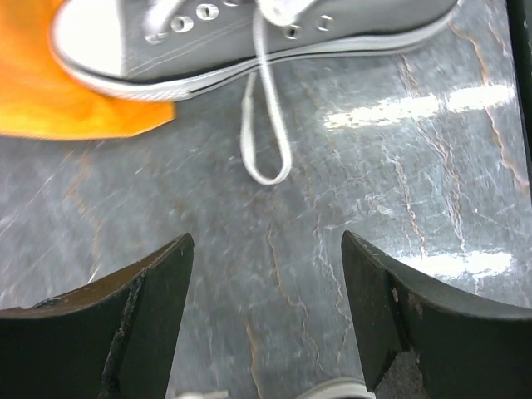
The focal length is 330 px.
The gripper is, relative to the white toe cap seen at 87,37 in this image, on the right.
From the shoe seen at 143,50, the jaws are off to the right as seen in the photo.
